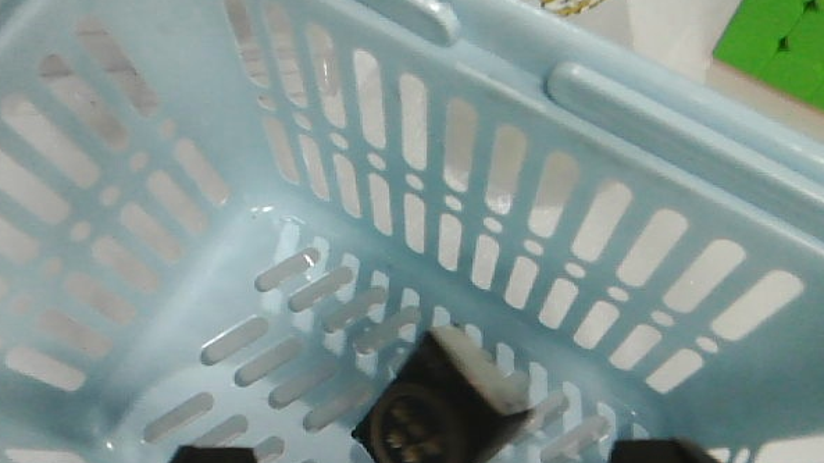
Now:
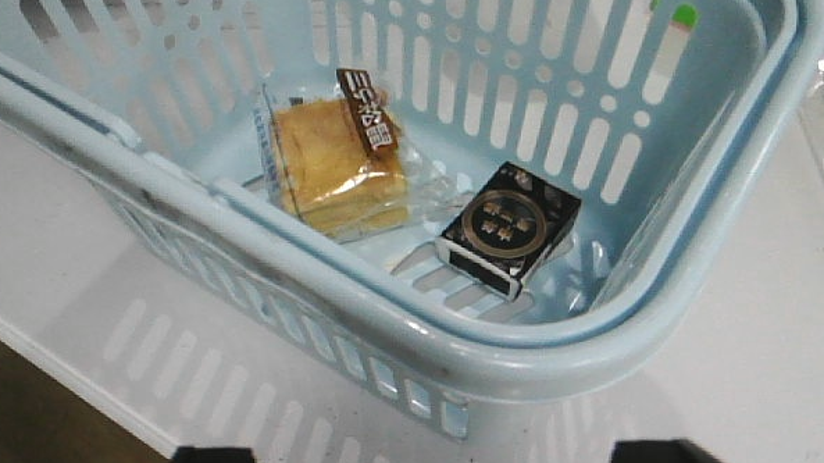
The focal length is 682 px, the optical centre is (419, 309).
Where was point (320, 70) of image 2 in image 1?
[289, 187]
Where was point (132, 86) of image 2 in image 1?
[39, 307]
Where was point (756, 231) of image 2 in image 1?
hidden
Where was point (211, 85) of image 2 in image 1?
[149, 249]
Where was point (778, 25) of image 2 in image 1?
out of view
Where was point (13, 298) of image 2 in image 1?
out of view
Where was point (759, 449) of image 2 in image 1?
out of view
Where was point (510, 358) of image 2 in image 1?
out of view
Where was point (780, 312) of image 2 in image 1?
out of view
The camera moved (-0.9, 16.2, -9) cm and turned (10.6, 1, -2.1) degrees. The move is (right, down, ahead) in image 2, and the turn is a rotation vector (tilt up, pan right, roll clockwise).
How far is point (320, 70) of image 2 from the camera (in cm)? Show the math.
Match in image 1: (289, 187)
Lens distortion: small
With the camera's turn undone = (289, 187) rotated by (-10.6, -1, 2.1) degrees = (281, 309)
Disparity in y = 309 - 70 = 239 px
Pixels from centre = 309 - 309 = 0 px
Depth = (focal length · move down - pixels from centre · move ahead) / disparity = (682 · 16.2 - 0 · (-9)) / 239 = (11048.4 - 0) / 239 = 11048.4 / 239 = 46.2 cm
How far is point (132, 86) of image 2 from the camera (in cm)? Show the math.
Match in image 1: (39, 307)
Lens distortion: small
With the camera's turn undone = (39, 307) rotated by (-10.6, -1, 2.1) degrees = (15, 421)
Disparity in y = 421 - 86 = 335 px
Pixels from centre = 421 - 309 = 112 px
Depth = (focal length · move down - pixels from centre · move ahead) / disparity = (682 · 16.2 - 112 · (-9)) / 335 = (11048.4 - (-1008)) / 335 = 12056.4 / 335 = 36.0 cm
